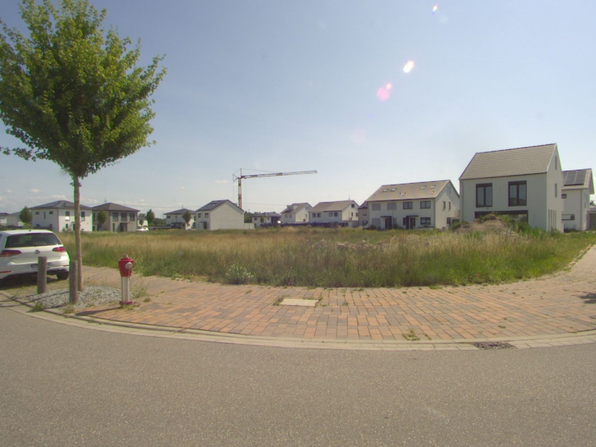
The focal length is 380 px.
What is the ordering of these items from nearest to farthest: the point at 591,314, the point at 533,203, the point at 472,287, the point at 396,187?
the point at 591,314, the point at 472,287, the point at 533,203, the point at 396,187

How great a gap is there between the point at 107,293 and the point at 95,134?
3.38 metres

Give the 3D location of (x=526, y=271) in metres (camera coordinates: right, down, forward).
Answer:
(6.09, 1.23, 10.15)

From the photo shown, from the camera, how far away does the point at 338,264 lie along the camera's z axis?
10.4m

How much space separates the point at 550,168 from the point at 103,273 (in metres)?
40.6

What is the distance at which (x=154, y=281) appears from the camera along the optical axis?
1042cm

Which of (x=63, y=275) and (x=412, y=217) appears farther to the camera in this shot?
(x=412, y=217)

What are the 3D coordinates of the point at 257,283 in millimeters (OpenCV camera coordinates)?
(-1025, 1472, 9648)

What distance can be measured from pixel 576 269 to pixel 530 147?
1399 inches

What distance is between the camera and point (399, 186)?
258 ft

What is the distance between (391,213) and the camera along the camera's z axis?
73.7m

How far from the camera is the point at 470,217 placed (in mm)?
40711

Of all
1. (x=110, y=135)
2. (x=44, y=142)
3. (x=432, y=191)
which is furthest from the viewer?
(x=432, y=191)

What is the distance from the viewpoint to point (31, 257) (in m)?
10.2

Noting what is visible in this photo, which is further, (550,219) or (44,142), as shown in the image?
(550,219)

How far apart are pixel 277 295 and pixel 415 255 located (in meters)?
4.26

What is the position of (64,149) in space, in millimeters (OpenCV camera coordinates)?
(-4727, -1436, 7724)

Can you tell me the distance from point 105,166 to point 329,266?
6017 millimetres

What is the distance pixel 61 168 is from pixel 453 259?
1014 centimetres

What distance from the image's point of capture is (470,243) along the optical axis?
46.0 ft

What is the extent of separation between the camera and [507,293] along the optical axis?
8344 mm

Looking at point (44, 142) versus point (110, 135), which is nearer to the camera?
point (44, 142)

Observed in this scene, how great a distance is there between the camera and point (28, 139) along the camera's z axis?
794cm
